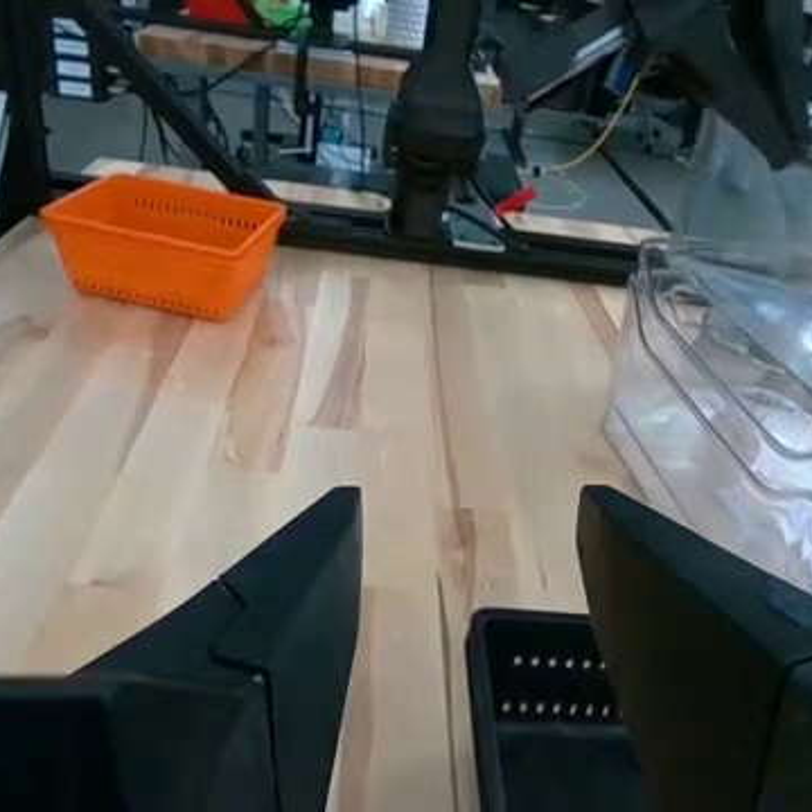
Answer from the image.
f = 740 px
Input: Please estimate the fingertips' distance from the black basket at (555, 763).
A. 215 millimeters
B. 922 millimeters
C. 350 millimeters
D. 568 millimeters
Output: A
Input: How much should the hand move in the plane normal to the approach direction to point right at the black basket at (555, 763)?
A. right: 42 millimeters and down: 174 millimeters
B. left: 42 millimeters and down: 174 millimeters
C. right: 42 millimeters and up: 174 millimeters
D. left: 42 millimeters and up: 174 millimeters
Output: A
